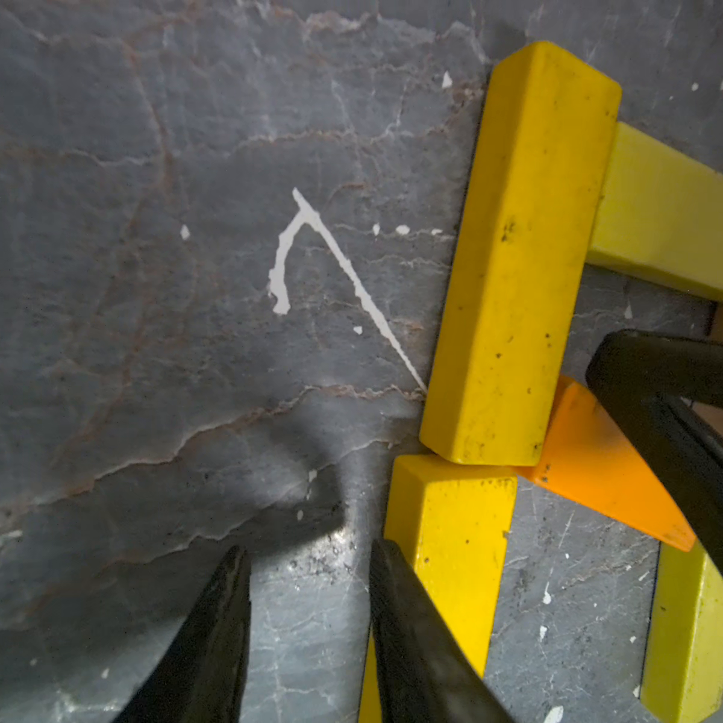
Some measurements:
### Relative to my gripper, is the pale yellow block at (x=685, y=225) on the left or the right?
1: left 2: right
2

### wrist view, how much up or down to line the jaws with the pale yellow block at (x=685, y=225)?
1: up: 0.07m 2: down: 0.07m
1

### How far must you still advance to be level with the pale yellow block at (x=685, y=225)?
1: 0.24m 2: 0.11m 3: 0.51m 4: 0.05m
4

